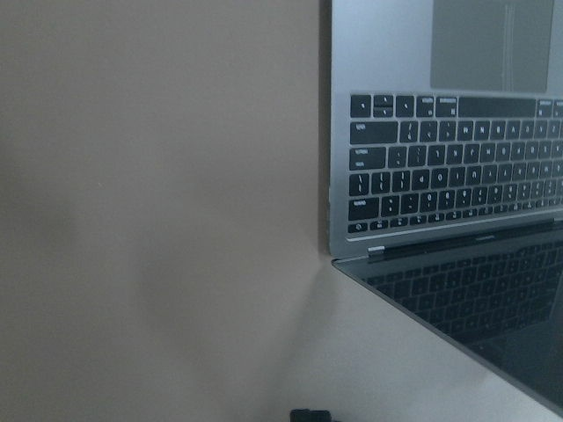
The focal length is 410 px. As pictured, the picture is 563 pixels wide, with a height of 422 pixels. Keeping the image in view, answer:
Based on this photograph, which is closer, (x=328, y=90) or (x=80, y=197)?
(x=80, y=197)

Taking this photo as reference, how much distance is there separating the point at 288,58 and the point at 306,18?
28 mm

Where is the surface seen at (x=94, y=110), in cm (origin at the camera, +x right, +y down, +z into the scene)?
(-10.3, -5.7, 22.6)

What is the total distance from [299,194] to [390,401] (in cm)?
21.1

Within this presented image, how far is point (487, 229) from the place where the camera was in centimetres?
36.4

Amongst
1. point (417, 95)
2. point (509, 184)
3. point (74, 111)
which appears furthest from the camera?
point (509, 184)

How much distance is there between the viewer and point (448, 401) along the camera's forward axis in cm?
39.4

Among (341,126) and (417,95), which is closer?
(341,126)

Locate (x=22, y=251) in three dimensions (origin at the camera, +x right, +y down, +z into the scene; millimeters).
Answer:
(-142, 21, 223)

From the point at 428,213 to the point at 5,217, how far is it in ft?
0.95

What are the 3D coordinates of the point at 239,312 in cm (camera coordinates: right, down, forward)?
(-2.9, 6.9, 28.4)

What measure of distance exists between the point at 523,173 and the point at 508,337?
0.22m

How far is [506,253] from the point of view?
321 millimetres

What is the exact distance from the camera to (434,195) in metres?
0.33

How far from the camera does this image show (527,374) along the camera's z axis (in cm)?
17.1

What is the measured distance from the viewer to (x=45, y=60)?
0.21 m

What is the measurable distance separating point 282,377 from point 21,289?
0.19 meters

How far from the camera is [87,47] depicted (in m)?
0.22

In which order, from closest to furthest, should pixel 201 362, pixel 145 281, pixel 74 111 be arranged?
pixel 74 111 < pixel 145 281 < pixel 201 362

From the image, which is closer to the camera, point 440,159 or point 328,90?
point 328,90

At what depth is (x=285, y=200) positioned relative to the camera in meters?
0.28

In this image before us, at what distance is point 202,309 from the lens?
0.894 ft
